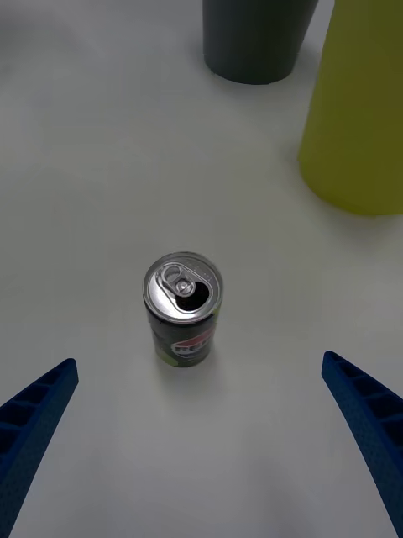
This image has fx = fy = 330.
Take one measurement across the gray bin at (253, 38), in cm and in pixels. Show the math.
Physical size: about 15.5 cm
Edge pixels: (203, 42), (302, 42)
Apparent size = 302 - 203 = 99 px
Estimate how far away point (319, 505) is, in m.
0.233
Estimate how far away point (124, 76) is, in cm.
51.6
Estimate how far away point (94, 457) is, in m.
0.240
